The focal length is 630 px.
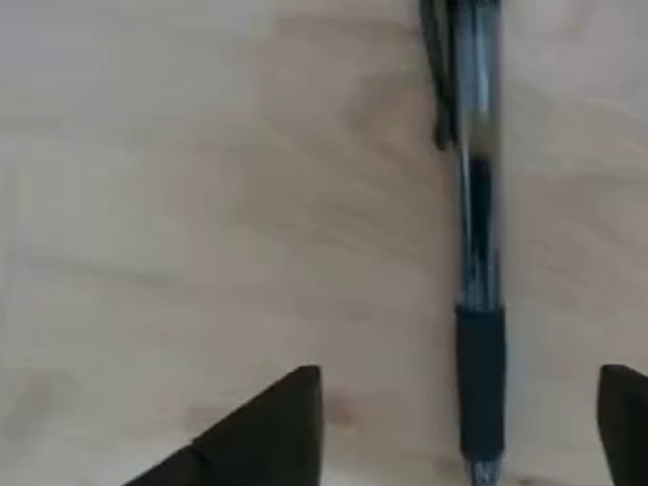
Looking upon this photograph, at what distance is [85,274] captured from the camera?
0.462 ft

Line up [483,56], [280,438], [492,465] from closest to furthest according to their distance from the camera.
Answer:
[280,438] < [483,56] < [492,465]

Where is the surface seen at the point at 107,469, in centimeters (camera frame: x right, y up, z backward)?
(-5.2, -5.6, -15.7)

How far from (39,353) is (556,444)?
4.88 inches

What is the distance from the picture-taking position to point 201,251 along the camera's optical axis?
137 millimetres

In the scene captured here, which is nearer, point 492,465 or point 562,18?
point 562,18

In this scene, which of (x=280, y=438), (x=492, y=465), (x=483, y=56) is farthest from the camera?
(x=492, y=465)

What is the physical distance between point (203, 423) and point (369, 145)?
3.01 inches

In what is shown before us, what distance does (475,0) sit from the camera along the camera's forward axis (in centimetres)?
11.3

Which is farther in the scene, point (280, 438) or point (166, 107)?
point (166, 107)

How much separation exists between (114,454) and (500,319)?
98mm

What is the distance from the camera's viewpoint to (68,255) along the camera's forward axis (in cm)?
14.0

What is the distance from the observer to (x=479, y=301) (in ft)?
0.427

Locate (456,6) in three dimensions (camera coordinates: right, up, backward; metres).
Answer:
(0.024, 0.043, -0.114)

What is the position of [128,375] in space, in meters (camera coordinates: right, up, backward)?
(-0.044, -0.030, -0.148)

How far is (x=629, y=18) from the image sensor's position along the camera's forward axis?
11.6 cm

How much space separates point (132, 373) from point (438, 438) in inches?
2.90

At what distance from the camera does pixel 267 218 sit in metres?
0.134

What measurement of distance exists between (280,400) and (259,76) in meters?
0.066

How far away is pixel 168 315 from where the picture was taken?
0.468 feet

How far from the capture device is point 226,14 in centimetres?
12.2

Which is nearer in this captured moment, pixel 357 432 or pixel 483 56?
pixel 483 56

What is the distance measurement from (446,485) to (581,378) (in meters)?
0.044
